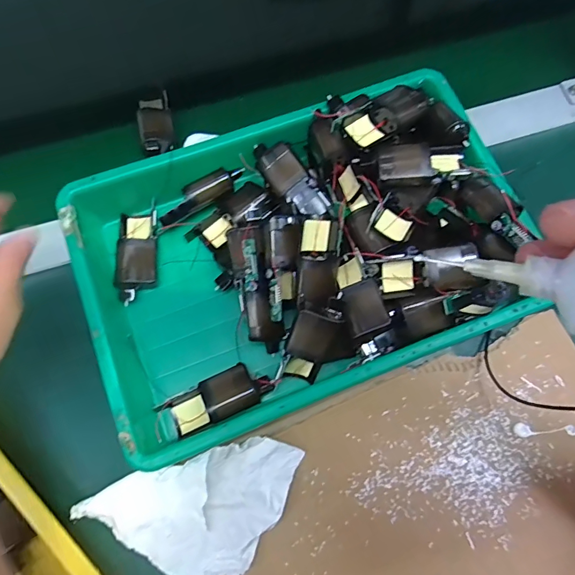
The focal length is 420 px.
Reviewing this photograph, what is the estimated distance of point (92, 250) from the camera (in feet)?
1.200

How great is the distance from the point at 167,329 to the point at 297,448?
0.161 m

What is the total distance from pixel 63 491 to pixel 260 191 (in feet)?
1.048

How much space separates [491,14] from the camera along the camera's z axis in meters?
1.034

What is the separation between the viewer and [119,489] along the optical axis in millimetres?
343

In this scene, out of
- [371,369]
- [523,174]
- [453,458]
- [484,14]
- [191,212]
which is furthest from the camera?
[484,14]

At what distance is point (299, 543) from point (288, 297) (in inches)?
7.82

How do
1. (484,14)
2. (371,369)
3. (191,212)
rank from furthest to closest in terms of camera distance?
(484,14) → (191,212) → (371,369)

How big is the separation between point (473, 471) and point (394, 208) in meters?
0.231

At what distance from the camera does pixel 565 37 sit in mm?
529

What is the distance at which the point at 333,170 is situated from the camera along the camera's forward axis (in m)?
0.367

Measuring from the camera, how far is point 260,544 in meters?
0.332

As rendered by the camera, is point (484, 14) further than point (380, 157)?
Yes

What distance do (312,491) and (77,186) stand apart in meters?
0.323

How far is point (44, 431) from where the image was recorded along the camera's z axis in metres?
0.373

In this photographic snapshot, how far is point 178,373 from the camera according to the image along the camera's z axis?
0.396 meters

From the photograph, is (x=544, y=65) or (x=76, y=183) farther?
(x=544, y=65)

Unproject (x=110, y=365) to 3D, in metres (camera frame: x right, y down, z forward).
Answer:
(-0.135, 0.059, 0.321)

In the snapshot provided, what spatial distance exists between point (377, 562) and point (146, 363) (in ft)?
0.832

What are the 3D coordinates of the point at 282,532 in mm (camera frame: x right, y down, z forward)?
(-4, 197, 338)

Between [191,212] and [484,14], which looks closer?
[191,212]

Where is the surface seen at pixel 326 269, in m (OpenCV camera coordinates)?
(0.033, -0.015, 0.349)

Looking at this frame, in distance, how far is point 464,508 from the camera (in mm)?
345
